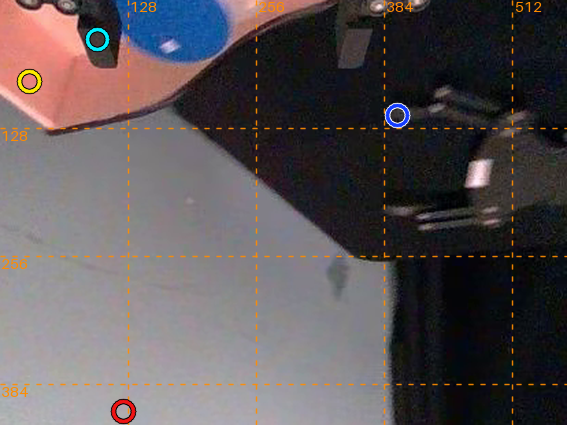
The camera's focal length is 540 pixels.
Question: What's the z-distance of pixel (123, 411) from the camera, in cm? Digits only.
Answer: 41.1

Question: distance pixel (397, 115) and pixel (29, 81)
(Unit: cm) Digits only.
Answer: 21.2

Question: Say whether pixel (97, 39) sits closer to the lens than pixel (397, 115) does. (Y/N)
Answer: Y

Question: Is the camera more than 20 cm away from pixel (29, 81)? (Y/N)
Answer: Y

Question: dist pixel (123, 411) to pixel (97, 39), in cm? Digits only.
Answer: 34.3

